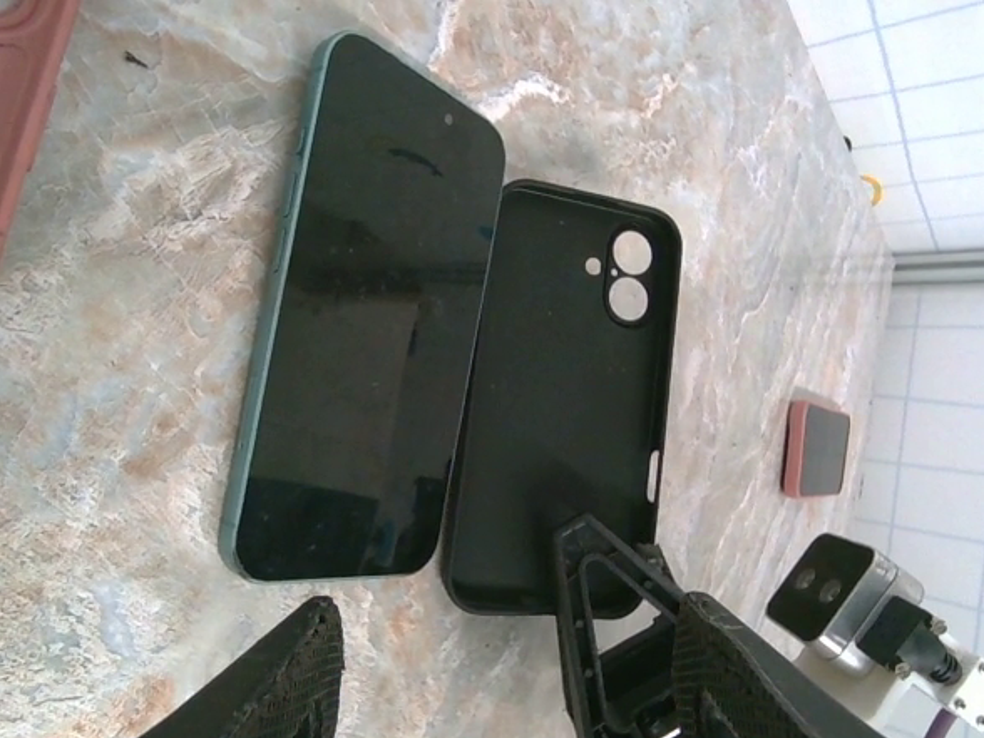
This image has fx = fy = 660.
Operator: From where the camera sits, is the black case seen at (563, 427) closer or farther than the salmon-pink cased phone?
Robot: farther
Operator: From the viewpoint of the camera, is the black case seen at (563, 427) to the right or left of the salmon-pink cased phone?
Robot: right
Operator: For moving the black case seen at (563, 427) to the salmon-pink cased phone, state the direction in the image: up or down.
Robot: up
